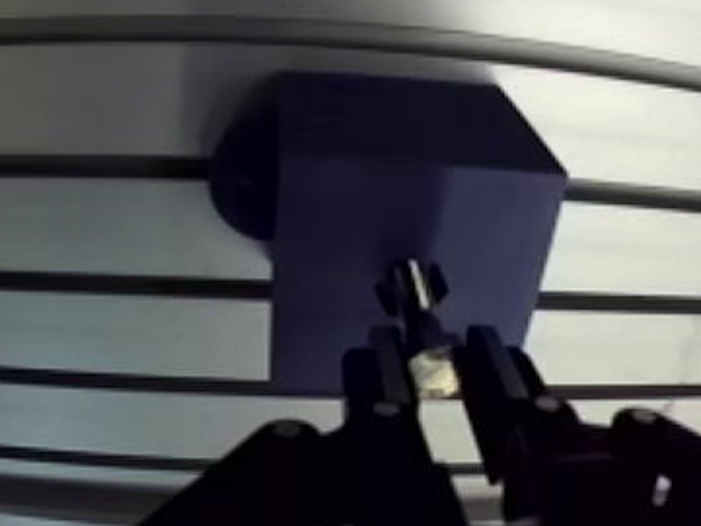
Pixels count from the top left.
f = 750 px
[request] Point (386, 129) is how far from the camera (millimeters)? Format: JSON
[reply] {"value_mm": 201}
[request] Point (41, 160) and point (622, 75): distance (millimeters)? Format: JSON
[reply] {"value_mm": 212}
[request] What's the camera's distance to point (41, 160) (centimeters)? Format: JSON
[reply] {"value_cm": 25.4}
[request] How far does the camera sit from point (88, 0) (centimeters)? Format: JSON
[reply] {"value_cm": 21.8}
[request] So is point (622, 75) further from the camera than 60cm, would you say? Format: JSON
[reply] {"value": false}
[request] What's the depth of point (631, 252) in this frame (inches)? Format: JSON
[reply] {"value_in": 11.3}
